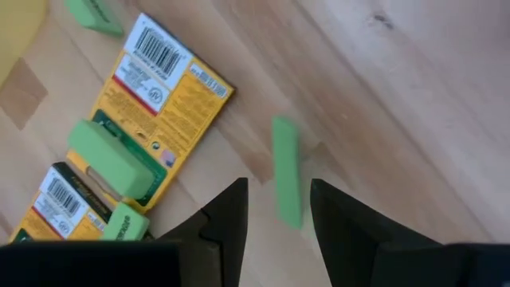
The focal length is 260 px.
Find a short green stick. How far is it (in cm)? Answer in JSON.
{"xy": [287, 171], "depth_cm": 14.1}
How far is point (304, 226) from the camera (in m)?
0.151
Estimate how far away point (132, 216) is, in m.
0.160
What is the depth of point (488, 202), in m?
0.123
